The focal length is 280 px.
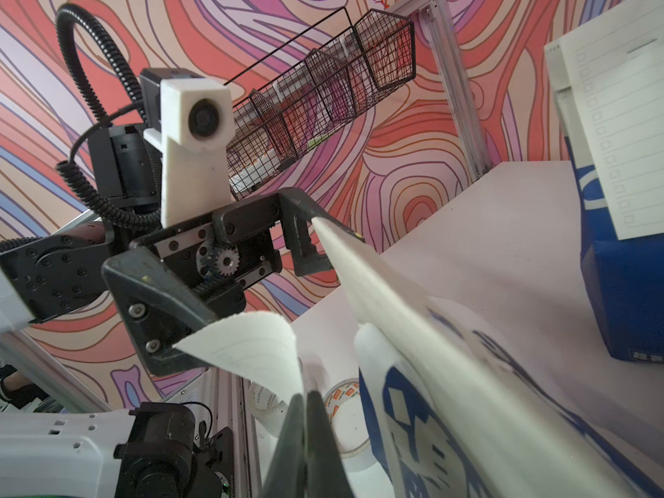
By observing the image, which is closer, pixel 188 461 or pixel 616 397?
pixel 616 397

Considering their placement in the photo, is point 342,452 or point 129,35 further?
point 129,35

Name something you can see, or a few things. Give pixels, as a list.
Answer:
- loose receipt [257,345]

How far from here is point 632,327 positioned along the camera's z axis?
25.9 cm

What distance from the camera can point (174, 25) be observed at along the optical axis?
46.4 cm

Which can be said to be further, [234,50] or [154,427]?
[234,50]

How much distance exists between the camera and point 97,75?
44.2 cm

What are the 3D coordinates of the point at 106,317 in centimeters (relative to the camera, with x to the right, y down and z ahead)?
(-44.8, 12.7, 51.9)

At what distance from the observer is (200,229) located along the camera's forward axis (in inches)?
6.98

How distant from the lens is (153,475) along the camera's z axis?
0.27 meters

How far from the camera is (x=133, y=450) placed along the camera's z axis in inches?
10.38

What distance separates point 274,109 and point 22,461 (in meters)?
0.55

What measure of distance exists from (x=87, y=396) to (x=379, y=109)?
841mm

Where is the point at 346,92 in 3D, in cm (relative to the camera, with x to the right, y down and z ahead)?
(2.7, -29.6, 56.8)

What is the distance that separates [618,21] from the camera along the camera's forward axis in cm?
19.7

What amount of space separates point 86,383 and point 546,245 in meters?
0.86

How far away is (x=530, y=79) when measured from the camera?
54.9 centimetres

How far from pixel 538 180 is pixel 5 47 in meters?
0.93
